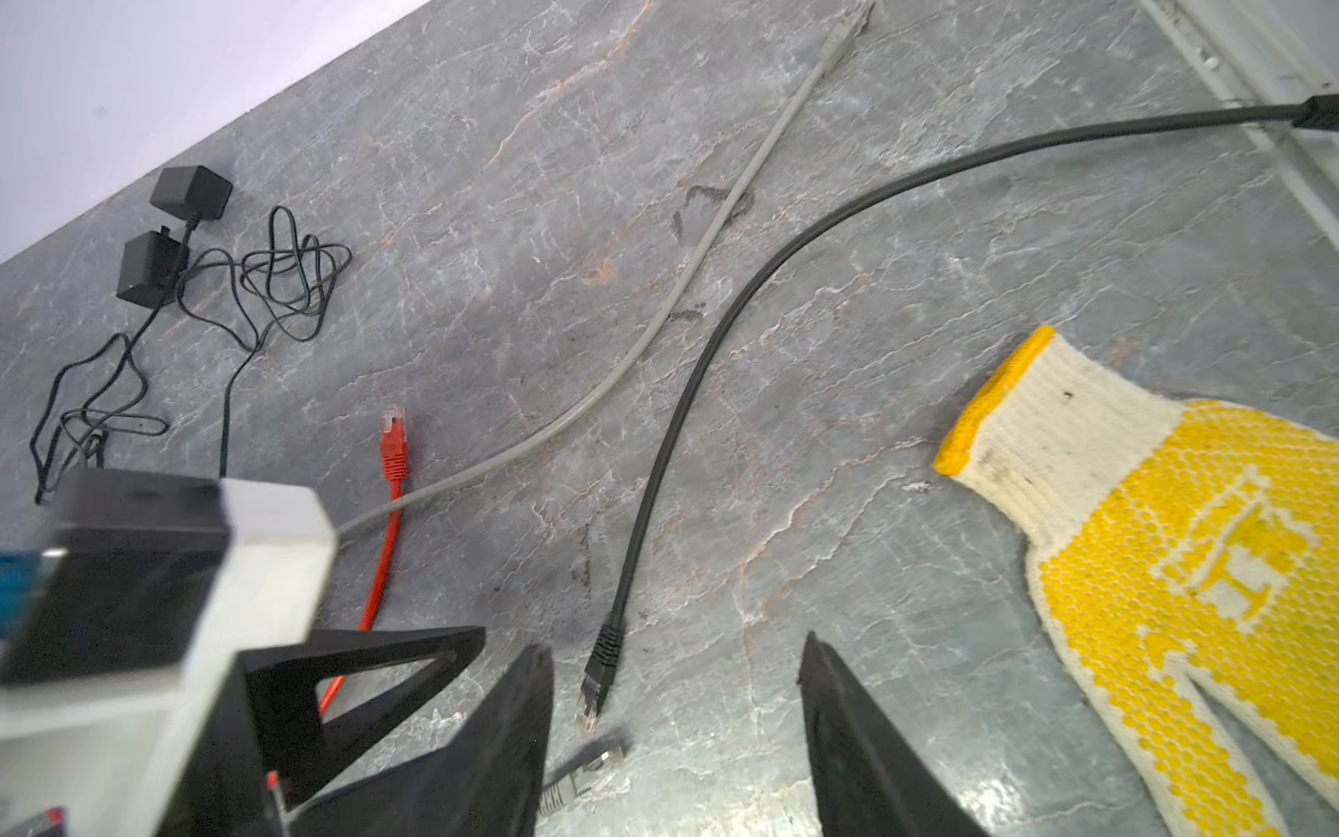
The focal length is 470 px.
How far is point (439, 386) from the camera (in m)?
0.30
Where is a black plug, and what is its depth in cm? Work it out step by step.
Position in the image: (602, 664)
Endpoints: (586, 726), (612, 624)
Size in the image = √((612 - 586)² + (726 - 624)²) = 105 px
Physical size ≈ 4.8 cm
Distance = focal length · physical size / size in the image = 470 · 4.8 / 105 = 21.5 cm
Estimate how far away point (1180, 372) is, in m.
0.20
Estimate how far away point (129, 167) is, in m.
0.48
